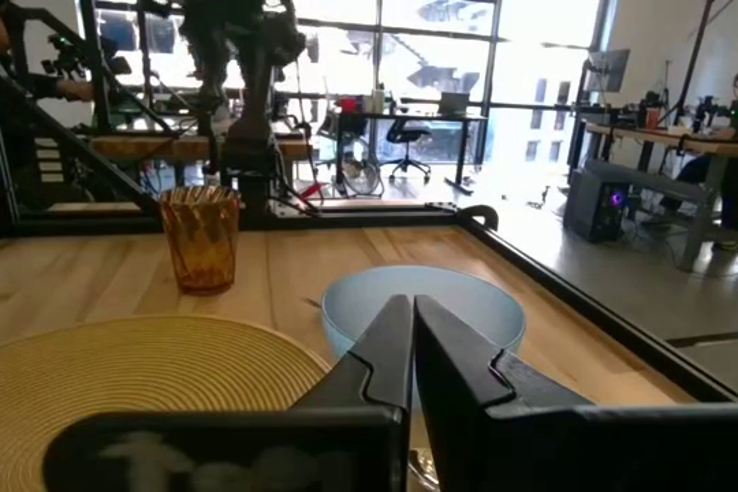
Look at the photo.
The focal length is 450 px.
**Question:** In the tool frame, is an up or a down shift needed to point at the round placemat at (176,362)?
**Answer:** Down

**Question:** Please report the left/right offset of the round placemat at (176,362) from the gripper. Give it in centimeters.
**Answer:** 19 centimeters to the left

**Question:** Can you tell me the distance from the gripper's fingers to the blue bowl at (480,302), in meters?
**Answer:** Around 0.33 meters

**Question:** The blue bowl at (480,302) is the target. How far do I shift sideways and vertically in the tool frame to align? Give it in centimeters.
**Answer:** 9 centimeters to the right / 15 centimeters down

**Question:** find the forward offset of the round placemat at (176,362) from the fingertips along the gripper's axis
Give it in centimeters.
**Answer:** Around 23 centimeters

